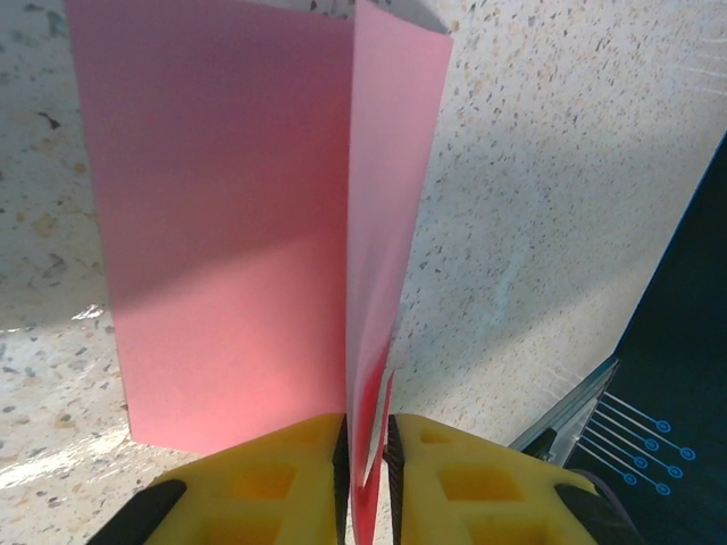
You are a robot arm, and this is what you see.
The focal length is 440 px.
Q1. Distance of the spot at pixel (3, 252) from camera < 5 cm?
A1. No

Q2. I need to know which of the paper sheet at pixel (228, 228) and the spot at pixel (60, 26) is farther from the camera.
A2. The paper sheet at pixel (228, 228)

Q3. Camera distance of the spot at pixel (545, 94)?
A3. 0.183 m

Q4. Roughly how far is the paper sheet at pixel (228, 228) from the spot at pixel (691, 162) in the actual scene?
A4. 0.476 m

